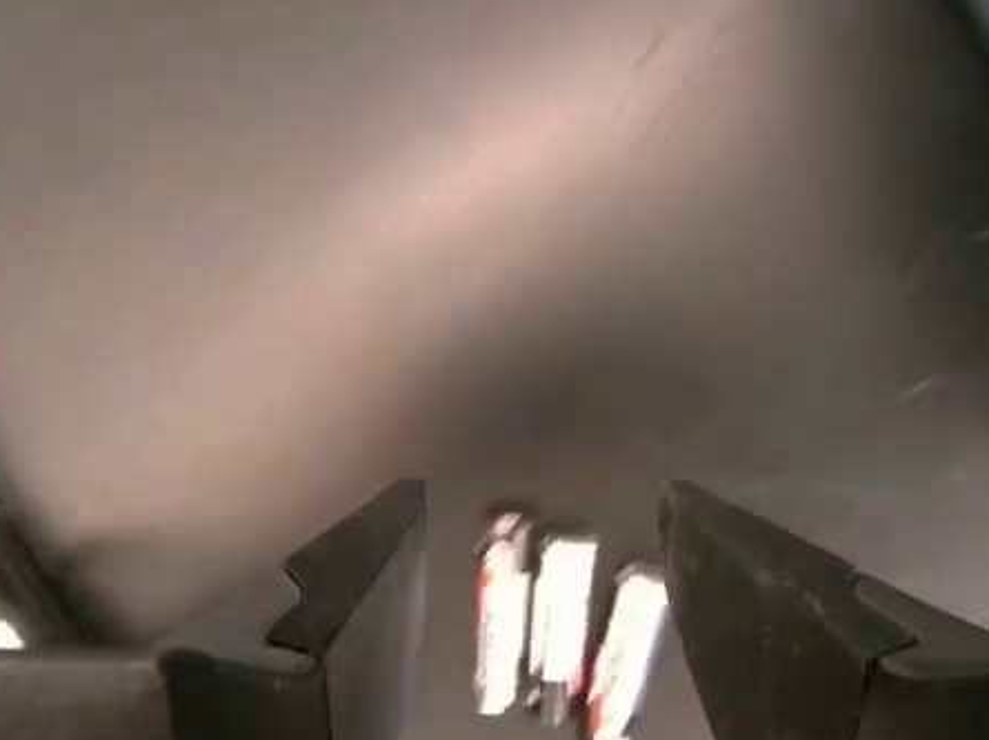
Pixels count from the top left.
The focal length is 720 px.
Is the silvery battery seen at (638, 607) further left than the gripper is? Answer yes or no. No
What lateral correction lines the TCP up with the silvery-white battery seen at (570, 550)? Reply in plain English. It's 1.6 centimetres right.
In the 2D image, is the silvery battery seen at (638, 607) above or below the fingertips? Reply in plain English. The silvery battery seen at (638, 607) appears below the fingertips in the 2D image.
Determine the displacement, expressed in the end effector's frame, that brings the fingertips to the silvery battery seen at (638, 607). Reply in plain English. The gripper should go 3.4 centimetres right, 6.8 centimetres down and 6.8 centimetres forward.
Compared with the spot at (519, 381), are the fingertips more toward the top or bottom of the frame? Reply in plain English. The fingertips are nearer the bottom of the frame than the spot at (519, 381).
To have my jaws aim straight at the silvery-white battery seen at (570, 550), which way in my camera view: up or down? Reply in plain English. That's a move down.
